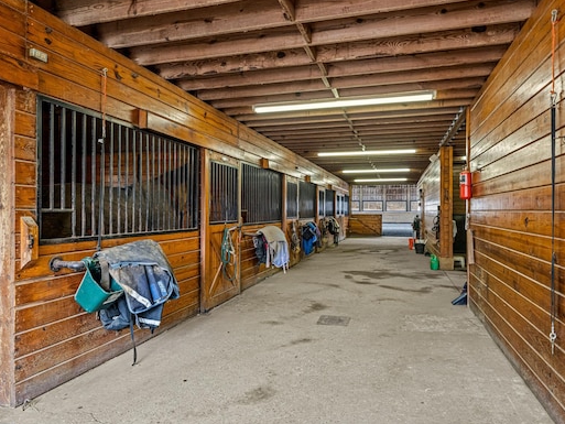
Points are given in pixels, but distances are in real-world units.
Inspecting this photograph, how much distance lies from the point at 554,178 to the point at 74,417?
3081mm

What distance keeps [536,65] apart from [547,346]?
179cm

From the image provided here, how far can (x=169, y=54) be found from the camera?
3417mm

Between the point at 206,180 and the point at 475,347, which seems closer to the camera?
the point at 475,347

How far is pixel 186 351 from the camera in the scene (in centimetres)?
322

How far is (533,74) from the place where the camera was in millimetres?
2495

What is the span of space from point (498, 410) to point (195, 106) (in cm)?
402

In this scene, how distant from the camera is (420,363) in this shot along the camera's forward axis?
2877 mm

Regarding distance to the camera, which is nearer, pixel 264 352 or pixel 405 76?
pixel 264 352

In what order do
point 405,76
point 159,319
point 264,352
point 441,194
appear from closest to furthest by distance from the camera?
point 159,319 < point 264,352 < point 405,76 < point 441,194

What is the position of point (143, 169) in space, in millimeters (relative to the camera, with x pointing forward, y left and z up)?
(3754, 1371, 424)

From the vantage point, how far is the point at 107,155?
12.7 ft

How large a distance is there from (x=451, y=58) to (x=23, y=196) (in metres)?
3.59

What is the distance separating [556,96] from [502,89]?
1230mm

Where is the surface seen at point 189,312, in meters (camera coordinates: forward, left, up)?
(4.25, 1.04, -1.13)

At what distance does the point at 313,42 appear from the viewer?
312 centimetres

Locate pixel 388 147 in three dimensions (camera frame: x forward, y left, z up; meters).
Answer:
(8.02, -2.28, 1.39)

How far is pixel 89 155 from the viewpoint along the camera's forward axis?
4.35 m

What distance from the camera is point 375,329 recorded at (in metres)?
3.74

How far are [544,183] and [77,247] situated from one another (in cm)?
317

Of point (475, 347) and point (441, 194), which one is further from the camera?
point (441, 194)

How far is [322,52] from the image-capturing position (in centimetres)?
343

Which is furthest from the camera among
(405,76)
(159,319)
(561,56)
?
(405,76)
